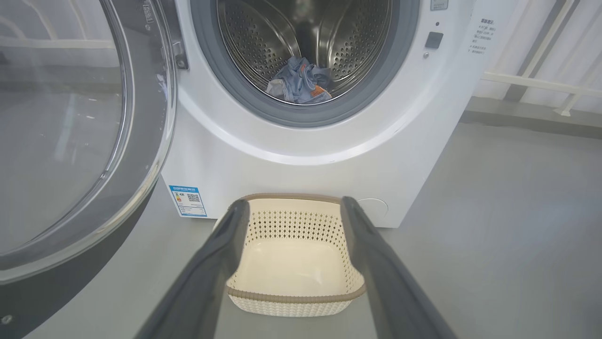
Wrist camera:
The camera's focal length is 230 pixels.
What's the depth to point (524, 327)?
Maybe 16.6in.
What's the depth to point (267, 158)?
Maybe 19.9in.
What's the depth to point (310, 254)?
Maybe 21.7in.
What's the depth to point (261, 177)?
Maybe 21.1in.
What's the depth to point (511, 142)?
Maybe 38.2in.
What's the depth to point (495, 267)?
Maybe 20.7in.
